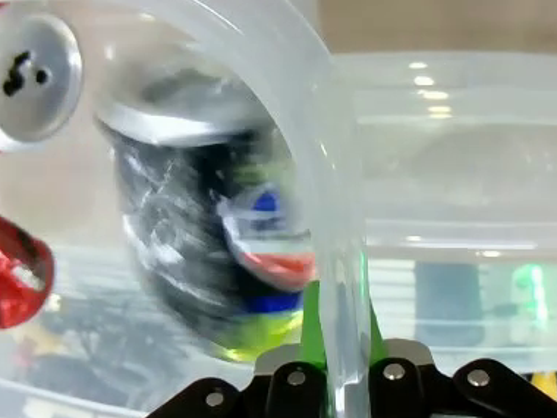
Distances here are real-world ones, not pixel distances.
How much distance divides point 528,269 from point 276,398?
1.179ft

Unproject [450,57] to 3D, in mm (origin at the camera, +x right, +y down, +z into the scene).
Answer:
(101, -90, 297)

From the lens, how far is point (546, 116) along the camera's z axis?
213 mm

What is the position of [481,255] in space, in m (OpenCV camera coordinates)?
(0.163, 0.039, 0.409)

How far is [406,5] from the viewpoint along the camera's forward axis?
0.933 feet

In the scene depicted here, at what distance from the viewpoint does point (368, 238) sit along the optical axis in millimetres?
415

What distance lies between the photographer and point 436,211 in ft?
1.268

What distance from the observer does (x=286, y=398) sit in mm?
112

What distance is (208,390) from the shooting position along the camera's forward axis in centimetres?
11.7

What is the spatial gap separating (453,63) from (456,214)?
0.437ft

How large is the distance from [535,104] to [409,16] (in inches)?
4.15

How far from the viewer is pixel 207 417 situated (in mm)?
109

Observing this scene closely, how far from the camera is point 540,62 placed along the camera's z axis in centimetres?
27.8

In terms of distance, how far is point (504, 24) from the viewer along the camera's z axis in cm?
27.8

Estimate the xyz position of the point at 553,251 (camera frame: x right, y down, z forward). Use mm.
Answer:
(221, 36, 392)

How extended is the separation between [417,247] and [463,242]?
38mm
